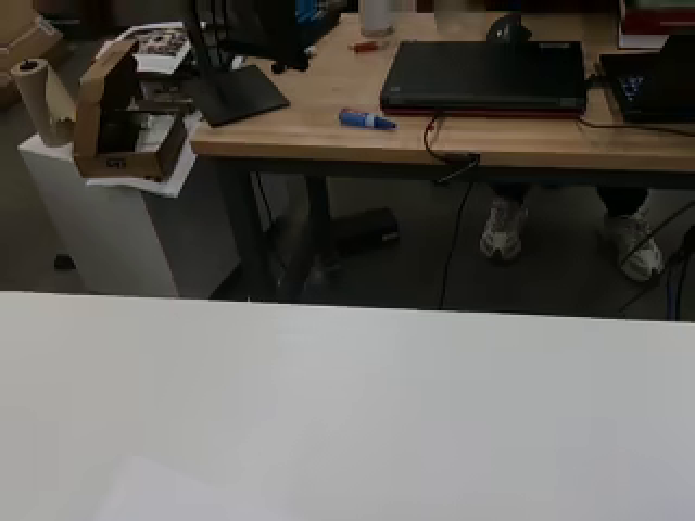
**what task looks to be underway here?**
No clear task under way

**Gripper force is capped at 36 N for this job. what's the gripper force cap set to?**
The gripper force is capped at 36 N.

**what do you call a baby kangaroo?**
A joey

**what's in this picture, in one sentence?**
A dim workspace seen over an empty white surface, with electronics on a wooden desk and someone's feet visible below it.

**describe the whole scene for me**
A blank white surface fills the lower half of the view. Behind it is a wooden desk with a closed black laptop, a blue marker and some cables, and a pair of light-coloured shoes shows underneath. On the left, an open cardboard box and a roll of brown paper sit on a white cabinet-like unit.

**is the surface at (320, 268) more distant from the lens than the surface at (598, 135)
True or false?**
true

